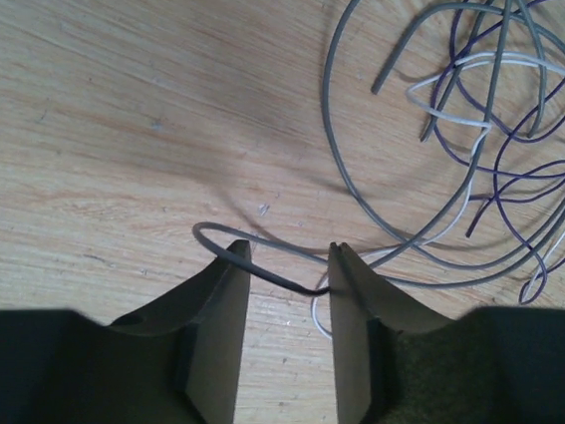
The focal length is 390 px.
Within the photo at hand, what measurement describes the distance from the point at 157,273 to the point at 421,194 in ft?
0.448

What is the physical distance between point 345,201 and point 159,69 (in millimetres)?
101

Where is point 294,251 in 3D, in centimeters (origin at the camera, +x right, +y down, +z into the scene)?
(0.6, 2.0, 19.3)

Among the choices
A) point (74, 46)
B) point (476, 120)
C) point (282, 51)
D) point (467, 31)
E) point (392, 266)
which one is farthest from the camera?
point (392, 266)

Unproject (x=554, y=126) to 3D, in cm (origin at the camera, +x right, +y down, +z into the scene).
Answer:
(15.1, -4.8, 21.2)

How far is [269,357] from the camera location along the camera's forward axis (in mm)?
216

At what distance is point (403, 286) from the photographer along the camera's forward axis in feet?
0.742

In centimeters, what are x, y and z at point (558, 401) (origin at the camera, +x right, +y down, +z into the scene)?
(2.1, 1.4, 2.9)

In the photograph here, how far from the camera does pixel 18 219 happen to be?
0.150 metres

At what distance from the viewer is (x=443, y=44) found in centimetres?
17.3

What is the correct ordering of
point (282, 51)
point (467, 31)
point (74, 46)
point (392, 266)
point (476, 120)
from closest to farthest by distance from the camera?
1. point (74, 46)
2. point (282, 51)
3. point (467, 31)
4. point (476, 120)
5. point (392, 266)

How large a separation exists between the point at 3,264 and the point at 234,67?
12.0 cm

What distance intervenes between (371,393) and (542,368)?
0.041 metres

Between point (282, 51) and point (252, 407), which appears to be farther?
point (252, 407)

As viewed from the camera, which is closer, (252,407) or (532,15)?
(532,15)

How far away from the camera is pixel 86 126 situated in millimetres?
144

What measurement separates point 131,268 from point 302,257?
0.080 meters

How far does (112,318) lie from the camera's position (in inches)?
7.01

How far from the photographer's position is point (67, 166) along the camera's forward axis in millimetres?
147

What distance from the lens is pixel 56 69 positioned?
134 millimetres

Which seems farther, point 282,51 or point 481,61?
point 481,61

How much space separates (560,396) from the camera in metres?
0.030
